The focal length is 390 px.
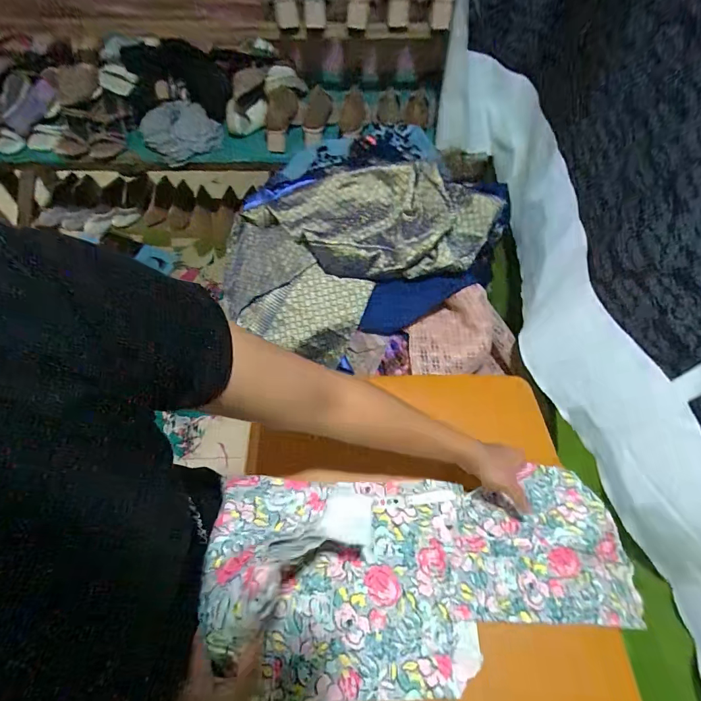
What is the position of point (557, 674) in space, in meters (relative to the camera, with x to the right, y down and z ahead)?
(0.324, 0.508, 0.619)

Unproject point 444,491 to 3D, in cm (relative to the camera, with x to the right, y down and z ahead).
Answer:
(13.2, 19.8, 55.4)

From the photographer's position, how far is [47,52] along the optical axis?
1.120 meters

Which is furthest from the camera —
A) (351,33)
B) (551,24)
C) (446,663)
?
(351,33)

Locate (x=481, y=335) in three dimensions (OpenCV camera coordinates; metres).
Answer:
(0.284, -0.034, 0.856)

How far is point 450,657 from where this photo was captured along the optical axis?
47.3 centimetres

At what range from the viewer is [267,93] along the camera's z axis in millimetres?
1162

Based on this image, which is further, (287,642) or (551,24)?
(551,24)

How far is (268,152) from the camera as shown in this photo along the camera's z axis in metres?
1.108

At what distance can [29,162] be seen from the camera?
45.77 inches

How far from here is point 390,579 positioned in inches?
19.91

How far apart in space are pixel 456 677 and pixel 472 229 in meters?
0.760

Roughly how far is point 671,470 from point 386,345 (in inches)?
20.55

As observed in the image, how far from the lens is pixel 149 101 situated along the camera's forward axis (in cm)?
118.2

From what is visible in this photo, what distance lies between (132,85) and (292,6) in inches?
22.10

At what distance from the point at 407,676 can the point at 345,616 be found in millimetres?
94

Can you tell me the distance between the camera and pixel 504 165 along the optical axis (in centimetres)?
112.3

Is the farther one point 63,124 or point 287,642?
point 63,124

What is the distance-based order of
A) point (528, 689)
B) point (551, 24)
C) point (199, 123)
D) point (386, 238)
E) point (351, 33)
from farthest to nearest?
point (199, 123)
point (351, 33)
point (551, 24)
point (386, 238)
point (528, 689)

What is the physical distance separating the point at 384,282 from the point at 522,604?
601 mm

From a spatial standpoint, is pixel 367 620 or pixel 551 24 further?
pixel 551 24

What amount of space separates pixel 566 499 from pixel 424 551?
0.235 meters

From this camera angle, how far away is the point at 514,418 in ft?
2.217
